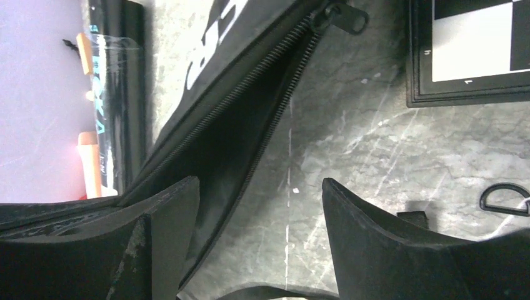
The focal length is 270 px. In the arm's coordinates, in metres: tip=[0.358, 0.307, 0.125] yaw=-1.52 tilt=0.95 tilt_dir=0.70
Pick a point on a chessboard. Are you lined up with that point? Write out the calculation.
Chessboard: at (475, 37)
Spot straight below the gripper: (347, 154)
Gap right in the picture ≈ 0.083 m
Gap up in the picture ≈ 0.080 m
Picture right, in the arm's axes = (cos(yaw), sin(yaw)) = (cos(-1.52), sin(-1.52)) = (0.051, -0.999)
Picture up, in the arm's axes = (-sin(yaw), cos(yaw)) = (0.999, 0.051)
Move = gap right * picture right + gap up * picture up = 0.083 * (0.051, -0.999) + 0.080 * (0.999, 0.051) = (0.084, -0.079) m
New position = tip + move = (0.358, 0.307) + (0.084, -0.079) = (0.442, 0.228) m
Distance to move = sqrt(0.084^2 + (-0.079)^2) = 0.115 m
Lined up (within 0.02 m)? 0.115 >= 0.02, so no
